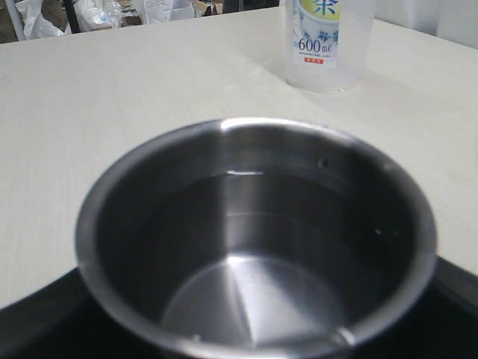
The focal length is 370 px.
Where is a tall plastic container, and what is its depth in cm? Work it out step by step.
Pixel: (327, 31)
Edges: (286, 45), (367, 45)
Apparent size = 367 - 286 = 81 px
Real size ~ 7.0 cm
Depth = focal length * real size / apparent size = 370 * 7.0 / 81 = 32.0 cm
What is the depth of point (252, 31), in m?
0.503
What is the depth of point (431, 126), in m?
0.279
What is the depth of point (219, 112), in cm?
30.7
